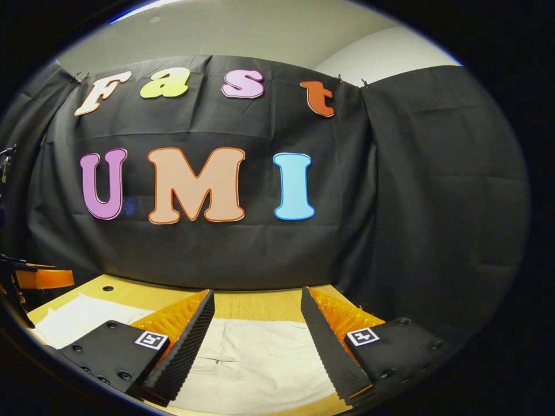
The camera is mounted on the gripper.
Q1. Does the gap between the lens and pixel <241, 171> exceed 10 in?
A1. Yep

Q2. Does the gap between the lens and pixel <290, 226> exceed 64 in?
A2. Nope

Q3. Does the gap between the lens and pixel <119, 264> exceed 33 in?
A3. Nope

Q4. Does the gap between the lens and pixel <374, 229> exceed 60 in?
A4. Nope

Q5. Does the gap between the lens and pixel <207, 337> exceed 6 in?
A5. Yep

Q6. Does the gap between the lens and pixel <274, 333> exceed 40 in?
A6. Nope

